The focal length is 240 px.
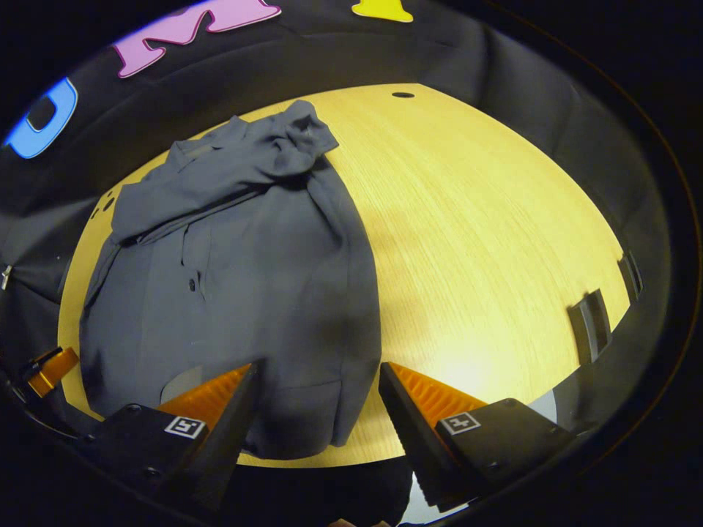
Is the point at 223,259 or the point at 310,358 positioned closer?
the point at 310,358

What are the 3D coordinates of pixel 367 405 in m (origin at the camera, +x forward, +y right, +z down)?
(0.140, 0.016, 0.114)

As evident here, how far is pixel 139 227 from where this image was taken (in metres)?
0.225

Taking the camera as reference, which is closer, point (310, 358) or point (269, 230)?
point (310, 358)

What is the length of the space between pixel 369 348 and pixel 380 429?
0.073 metres

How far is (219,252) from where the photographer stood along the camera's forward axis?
0.216m

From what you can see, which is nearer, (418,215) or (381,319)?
(381,319)

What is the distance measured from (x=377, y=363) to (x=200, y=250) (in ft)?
0.727

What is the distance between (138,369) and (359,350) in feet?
0.787

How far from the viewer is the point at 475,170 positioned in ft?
0.800

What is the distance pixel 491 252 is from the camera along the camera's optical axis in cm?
19.1

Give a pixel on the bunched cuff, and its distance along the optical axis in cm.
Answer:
(301, 135), 21.1 cm

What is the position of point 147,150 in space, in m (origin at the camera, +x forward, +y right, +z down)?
(0.390, -0.545, -0.375)

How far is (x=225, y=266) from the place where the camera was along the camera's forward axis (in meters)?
0.205

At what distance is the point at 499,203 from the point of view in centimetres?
21.6

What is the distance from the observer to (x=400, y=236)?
0.685ft

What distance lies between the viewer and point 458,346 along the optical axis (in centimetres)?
15.7

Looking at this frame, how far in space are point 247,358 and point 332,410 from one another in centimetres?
8.0
